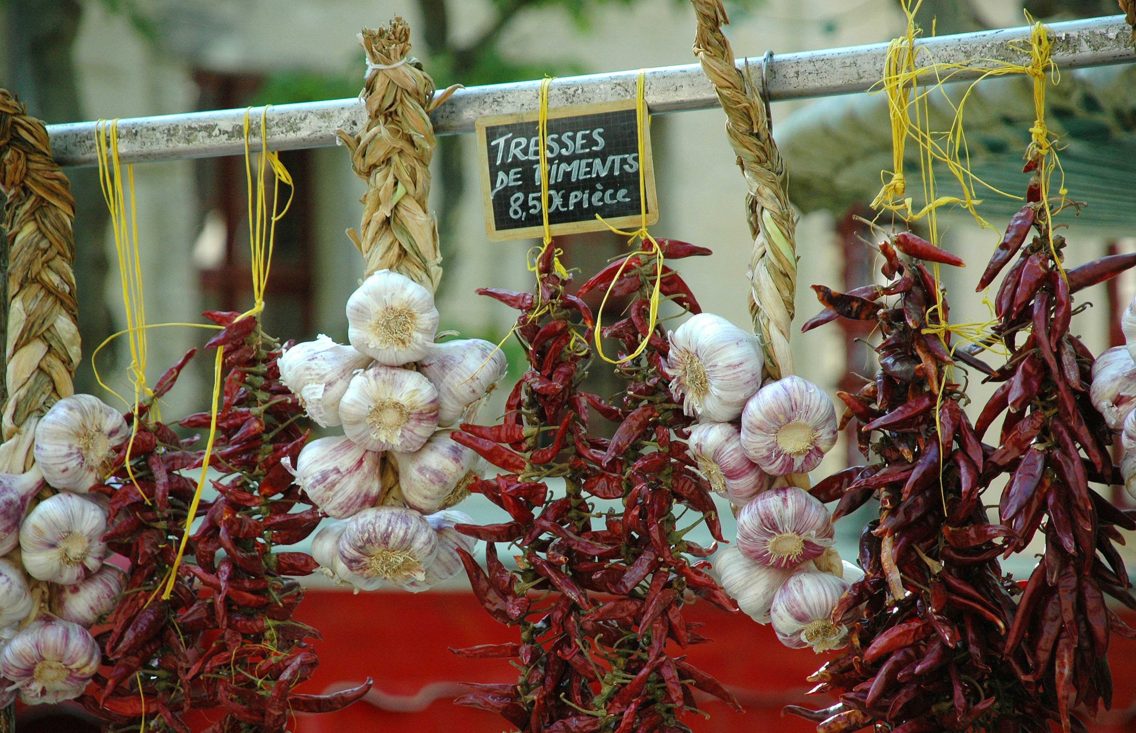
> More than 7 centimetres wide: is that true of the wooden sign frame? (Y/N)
Y
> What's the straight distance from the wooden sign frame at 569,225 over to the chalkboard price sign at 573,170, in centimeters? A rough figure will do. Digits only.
4
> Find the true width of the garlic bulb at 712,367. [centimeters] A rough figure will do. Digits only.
6
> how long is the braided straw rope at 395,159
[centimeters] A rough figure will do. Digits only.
16
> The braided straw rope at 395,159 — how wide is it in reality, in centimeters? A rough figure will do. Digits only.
5
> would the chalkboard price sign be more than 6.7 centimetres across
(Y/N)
Y
